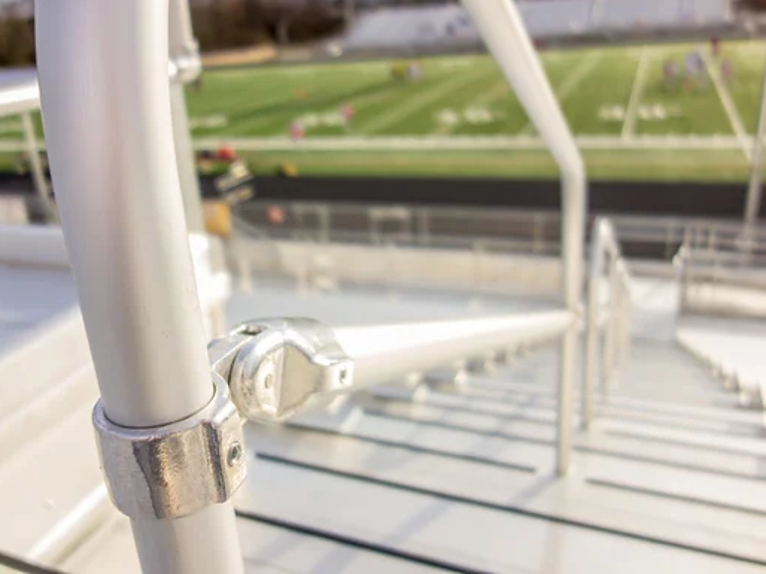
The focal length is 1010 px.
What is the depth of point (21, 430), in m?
2.214
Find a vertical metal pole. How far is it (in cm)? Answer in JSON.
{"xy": [593, 318], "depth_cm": 349.9}
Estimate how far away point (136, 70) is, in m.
1.569
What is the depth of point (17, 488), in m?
2.226
